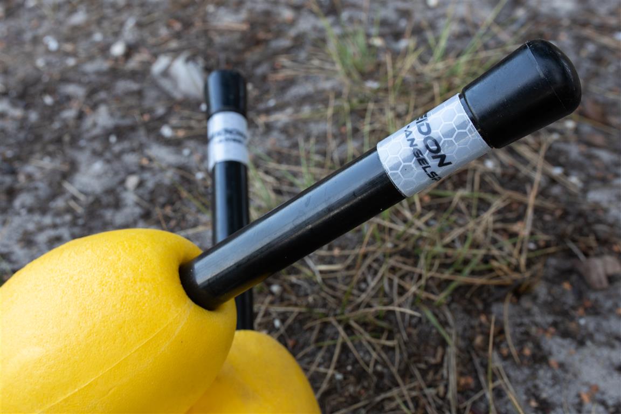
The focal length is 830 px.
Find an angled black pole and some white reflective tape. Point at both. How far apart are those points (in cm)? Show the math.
Angled black pole: pixel (393, 171), depth ≈ 31.5 cm
White reflective tape: pixel (430, 147), depth ≈ 30.8 cm
Offset across the image ≈ 1.5 cm
Depth offset = 31.5 − 30.8 = 0.7 cm
Distance = √(offset across the image² + depth offset²) = √(1.5² + 0.7²) = 1.7 cm
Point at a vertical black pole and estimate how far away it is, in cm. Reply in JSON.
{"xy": [229, 165], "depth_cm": 45.9}
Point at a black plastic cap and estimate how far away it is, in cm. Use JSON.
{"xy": [523, 93], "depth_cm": 28.8}
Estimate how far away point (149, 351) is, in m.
0.32
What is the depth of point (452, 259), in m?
0.53
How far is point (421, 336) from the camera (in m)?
0.49
